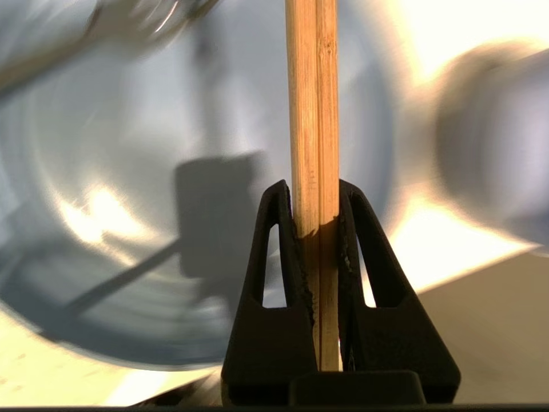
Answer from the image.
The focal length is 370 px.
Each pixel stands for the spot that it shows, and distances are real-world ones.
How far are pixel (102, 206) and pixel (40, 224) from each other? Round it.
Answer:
0.03 meters.
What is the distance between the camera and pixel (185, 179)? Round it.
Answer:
0.19 meters.
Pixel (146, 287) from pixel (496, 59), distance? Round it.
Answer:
0.26 meters.
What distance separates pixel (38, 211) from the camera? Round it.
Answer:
0.17 meters.
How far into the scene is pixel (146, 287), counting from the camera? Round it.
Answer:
0.18 meters.
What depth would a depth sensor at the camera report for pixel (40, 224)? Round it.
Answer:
0.17 meters.
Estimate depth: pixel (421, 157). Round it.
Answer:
0.23 meters.
